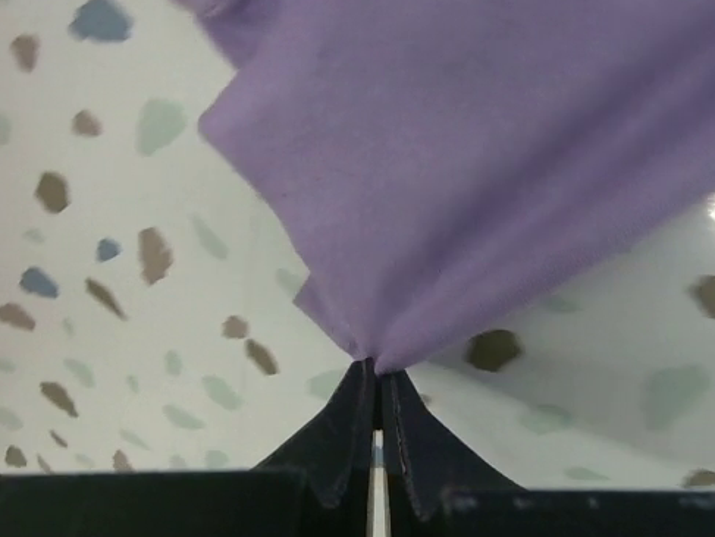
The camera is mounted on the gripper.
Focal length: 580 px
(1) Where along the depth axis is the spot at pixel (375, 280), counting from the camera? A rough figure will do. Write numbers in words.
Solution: six inches
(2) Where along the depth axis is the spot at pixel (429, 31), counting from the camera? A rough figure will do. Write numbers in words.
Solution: five inches
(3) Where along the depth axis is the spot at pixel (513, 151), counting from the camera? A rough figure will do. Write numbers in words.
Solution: five inches
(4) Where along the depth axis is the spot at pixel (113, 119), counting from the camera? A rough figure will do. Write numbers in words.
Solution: seven inches
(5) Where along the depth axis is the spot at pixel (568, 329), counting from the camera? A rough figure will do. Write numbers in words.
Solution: five inches
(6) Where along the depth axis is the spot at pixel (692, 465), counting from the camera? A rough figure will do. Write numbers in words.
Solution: six inches
